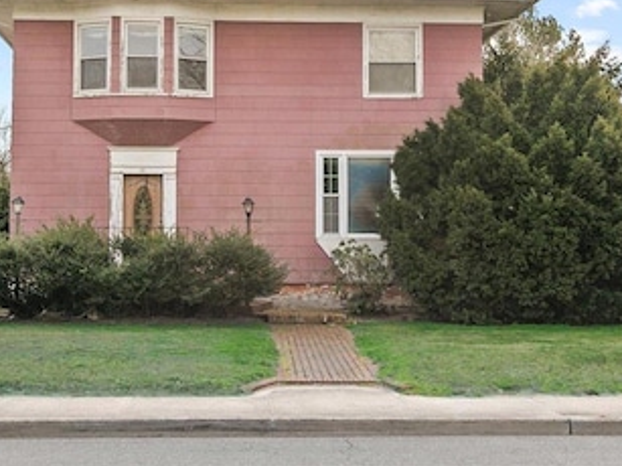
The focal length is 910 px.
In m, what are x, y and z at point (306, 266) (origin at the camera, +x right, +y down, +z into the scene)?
(-0.09, 0.64, 17.97)

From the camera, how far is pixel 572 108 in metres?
16.2

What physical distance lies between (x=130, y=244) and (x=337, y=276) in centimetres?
412

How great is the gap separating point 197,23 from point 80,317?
626 centimetres

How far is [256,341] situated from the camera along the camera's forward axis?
43.0 ft

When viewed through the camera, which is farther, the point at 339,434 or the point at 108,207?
the point at 108,207

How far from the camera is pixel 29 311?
15.3 metres

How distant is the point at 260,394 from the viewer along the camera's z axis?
995 cm

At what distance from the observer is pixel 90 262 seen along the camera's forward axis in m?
14.7

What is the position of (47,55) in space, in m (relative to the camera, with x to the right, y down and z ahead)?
(-5.19, -3.49, 17.49)

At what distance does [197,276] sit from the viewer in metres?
14.9

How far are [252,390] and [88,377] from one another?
1.84 metres

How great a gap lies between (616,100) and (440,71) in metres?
3.39

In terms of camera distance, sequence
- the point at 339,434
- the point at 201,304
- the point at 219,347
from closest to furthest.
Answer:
the point at 339,434 → the point at 219,347 → the point at 201,304

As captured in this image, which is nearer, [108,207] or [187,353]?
[187,353]

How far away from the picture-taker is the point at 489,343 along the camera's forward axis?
42.9ft

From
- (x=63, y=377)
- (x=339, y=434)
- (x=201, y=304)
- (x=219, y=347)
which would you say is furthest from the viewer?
(x=201, y=304)

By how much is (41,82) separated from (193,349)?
26.2 feet

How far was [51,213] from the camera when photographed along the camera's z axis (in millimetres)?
17660

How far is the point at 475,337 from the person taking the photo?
13.7 metres

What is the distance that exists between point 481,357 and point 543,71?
291 inches

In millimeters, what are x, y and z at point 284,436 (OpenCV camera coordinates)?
(-248, 1843, 8467)

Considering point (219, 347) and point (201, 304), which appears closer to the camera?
point (219, 347)
